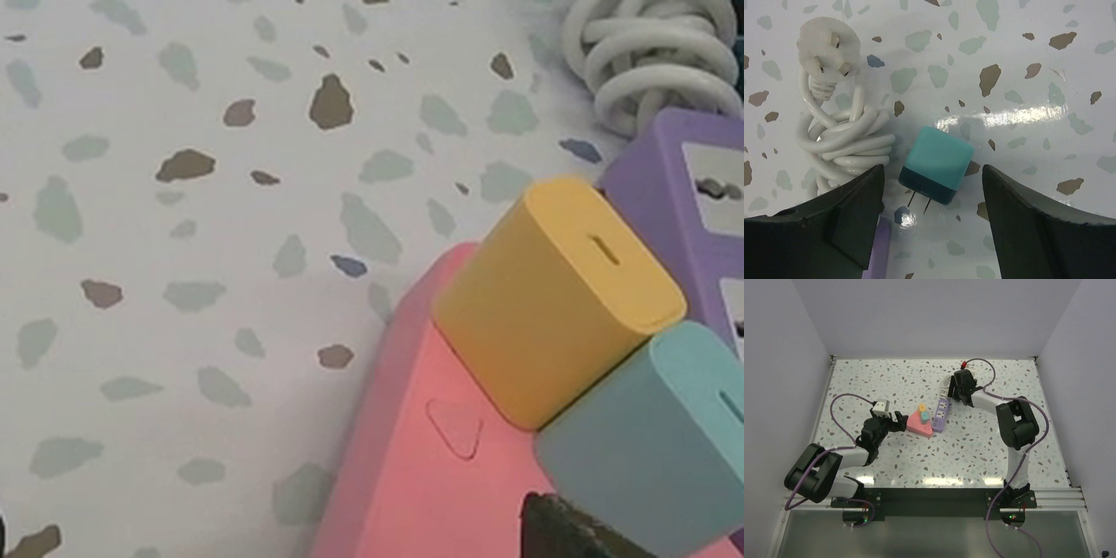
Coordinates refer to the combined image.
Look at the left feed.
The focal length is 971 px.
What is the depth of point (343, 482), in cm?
21.8
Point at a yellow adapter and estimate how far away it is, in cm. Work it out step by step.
Position in the image: (574, 286)
Opposite edges: (464, 365), (633, 231)
Apparent span = √((633 − 464)² + (365 − 231)²) = 216 px
Real span ≈ 4.8 cm
Distance from the camera = focal length × real span ÷ apparent span = 971 × 4.8 ÷ 216 = 21.6 cm
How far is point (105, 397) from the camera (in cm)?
24.5
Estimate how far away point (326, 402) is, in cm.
26.1
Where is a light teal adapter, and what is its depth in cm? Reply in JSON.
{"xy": [668, 447], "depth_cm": 19.8}
